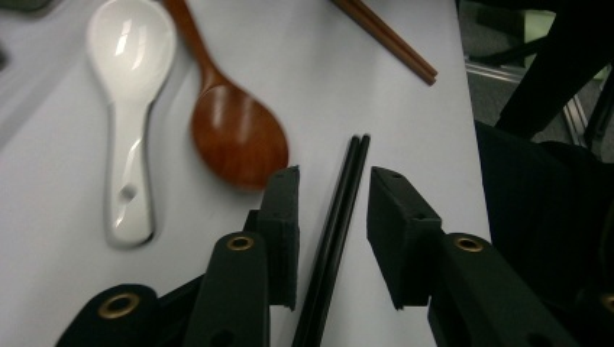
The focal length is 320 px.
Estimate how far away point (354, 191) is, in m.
0.15
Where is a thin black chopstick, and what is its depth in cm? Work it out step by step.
Location: (312, 321)
Edges: (321, 238), (344, 244)
Size in the image = √((344 − 321)² + (244 − 238)²) = 24 px
Physical size ≈ 1.0 cm
Depth = focal length × physical size ÷ size in the image = 320 × 1.0 ÷ 24 = 13.3 cm
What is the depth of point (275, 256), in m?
0.07
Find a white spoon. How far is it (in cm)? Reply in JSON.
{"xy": [131, 31], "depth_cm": 16.8}
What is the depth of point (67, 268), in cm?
12.3
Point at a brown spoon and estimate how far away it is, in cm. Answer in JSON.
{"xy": [238, 132], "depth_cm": 14.3}
